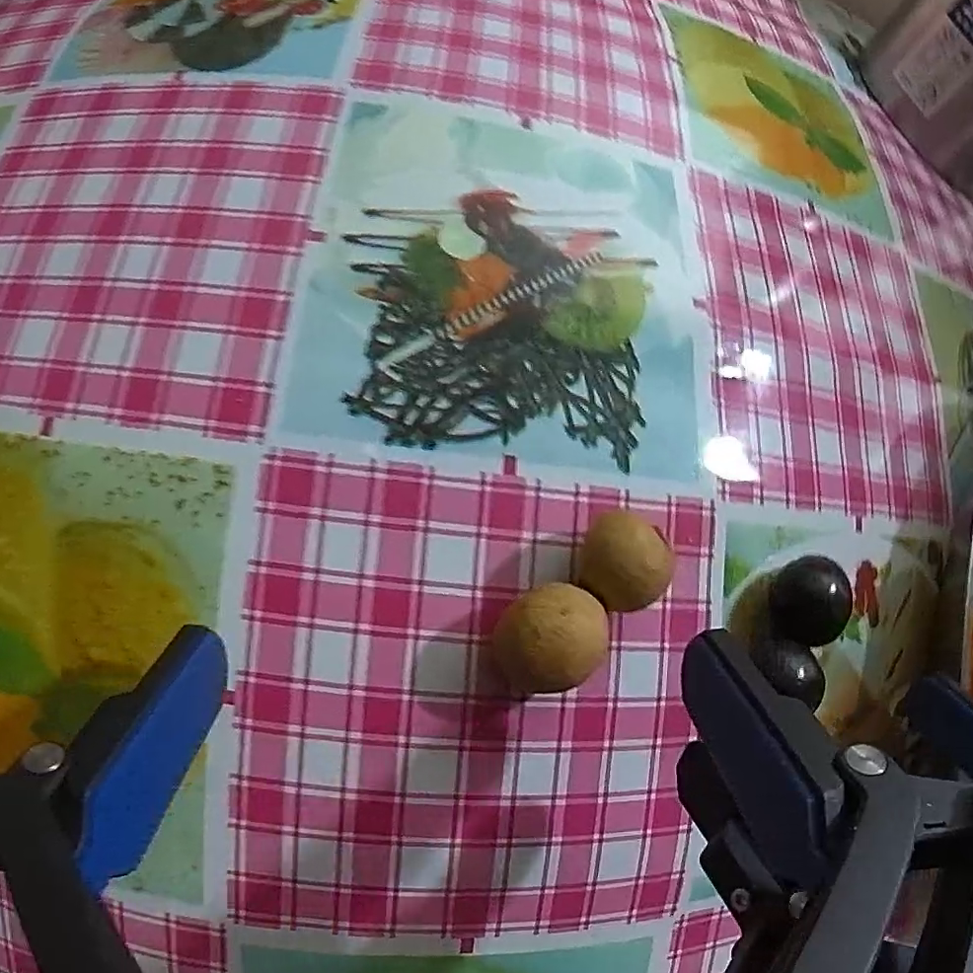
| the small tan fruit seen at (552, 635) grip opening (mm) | 26 |
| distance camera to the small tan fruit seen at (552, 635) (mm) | 122 |
